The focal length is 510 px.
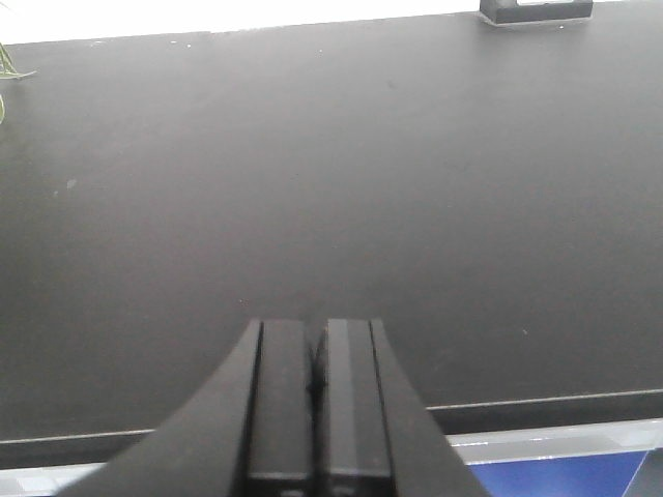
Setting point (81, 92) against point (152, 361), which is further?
point (81, 92)

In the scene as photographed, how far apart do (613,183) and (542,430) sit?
213 millimetres

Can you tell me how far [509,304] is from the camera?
0.296 m

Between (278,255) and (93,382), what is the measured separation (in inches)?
5.24

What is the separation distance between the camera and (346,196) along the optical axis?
40.3 centimetres

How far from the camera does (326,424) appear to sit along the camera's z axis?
0.083m

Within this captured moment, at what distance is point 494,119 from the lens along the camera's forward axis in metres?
0.492

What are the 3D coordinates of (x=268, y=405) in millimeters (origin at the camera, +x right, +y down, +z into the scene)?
(-9, 31, 89)

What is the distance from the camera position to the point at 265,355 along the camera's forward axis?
0.337 feet

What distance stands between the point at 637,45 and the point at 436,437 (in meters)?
0.757

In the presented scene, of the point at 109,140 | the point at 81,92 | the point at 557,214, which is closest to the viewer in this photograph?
the point at 557,214

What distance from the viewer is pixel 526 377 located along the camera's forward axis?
0.860ft

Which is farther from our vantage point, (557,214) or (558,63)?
(558,63)

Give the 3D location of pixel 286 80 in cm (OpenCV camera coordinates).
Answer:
(-4.1, -18.1, 63.6)

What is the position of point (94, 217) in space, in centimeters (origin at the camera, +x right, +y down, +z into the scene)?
(-17.4, -0.6, 39.9)

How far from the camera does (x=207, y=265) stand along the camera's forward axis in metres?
0.344

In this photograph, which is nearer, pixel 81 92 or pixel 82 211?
pixel 82 211

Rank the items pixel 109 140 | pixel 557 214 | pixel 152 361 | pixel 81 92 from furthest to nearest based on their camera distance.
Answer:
pixel 81 92
pixel 109 140
pixel 557 214
pixel 152 361

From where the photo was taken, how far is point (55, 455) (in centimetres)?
26.2

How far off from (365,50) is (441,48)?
4.19 inches

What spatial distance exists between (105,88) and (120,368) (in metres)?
0.483

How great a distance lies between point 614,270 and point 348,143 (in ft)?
0.799

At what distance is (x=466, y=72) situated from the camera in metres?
0.604
